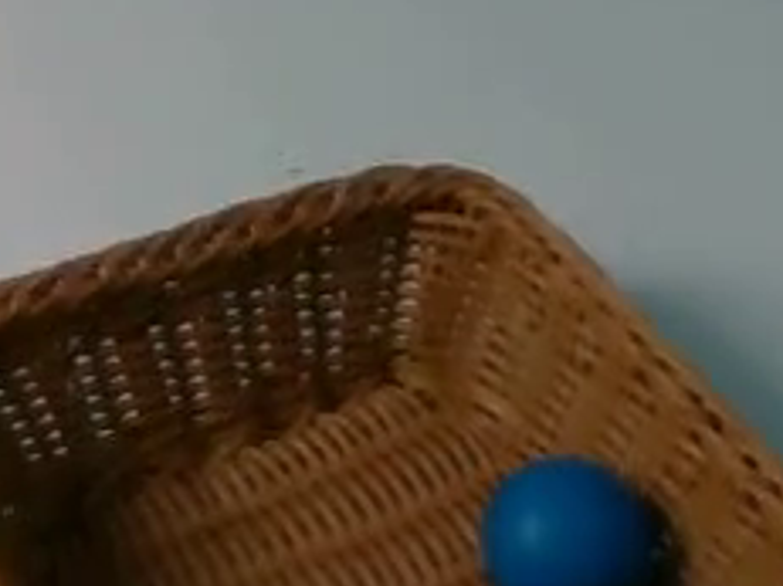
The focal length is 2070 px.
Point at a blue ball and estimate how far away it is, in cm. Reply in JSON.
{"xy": [567, 533], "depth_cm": 51.7}
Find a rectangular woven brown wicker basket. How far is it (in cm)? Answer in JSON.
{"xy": [181, 465], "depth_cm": 57.0}
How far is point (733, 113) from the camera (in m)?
0.728
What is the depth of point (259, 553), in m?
0.552
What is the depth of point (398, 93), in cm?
72.0
